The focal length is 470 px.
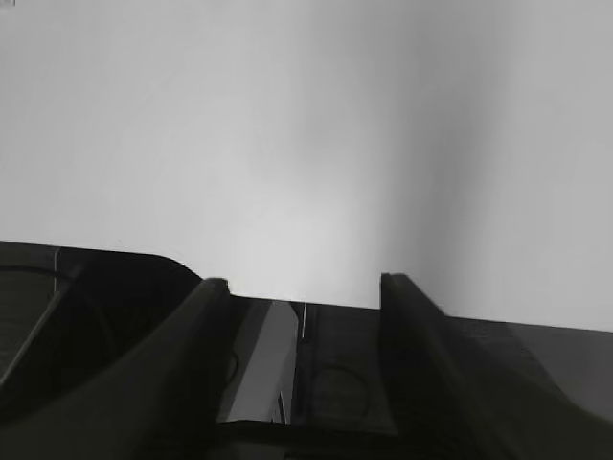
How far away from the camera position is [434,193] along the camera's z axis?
306 millimetres

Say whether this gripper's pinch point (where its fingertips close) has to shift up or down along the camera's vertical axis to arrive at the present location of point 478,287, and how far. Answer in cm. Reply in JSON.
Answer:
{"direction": "down", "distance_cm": 2.5}

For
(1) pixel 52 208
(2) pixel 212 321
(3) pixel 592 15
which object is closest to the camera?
(2) pixel 212 321

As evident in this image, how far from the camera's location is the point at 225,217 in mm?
316

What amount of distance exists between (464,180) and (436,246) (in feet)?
0.153

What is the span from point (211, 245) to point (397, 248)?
0.412 feet

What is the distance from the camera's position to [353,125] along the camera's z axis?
301 mm

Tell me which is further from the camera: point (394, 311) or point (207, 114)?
point (207, 114)

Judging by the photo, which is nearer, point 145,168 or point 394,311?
point 394,311

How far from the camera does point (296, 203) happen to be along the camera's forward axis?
312 millimetres

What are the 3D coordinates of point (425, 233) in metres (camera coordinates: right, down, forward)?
(0.078, 0.014, 0.311)

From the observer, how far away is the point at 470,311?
0.319 meters

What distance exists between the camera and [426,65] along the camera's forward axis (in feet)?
0.961

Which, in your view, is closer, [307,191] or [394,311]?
[394,311]

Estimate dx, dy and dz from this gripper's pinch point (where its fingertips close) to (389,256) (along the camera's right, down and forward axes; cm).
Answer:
(5.5, 0.4, 19.4)

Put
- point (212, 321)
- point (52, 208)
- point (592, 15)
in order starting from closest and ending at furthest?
point (212, 321), point (592, 15), point (52, 208)

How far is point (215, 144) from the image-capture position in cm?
30.8

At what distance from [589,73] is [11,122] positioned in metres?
0.369

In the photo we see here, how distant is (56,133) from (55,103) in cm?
2.0

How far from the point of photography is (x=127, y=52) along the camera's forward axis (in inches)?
11.83

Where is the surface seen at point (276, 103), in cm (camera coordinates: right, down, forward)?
(-2.1, -7.0, 30.1)

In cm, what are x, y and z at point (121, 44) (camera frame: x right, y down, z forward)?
(-11.9, -10.6, 30.0)

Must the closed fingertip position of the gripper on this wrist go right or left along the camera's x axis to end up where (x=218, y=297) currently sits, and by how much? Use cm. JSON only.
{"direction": "left", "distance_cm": 1.9}

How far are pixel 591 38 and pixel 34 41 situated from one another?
0.346m

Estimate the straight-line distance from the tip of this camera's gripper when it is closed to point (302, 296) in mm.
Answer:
205

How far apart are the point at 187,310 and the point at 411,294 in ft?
0.159

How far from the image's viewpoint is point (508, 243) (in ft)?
1.016
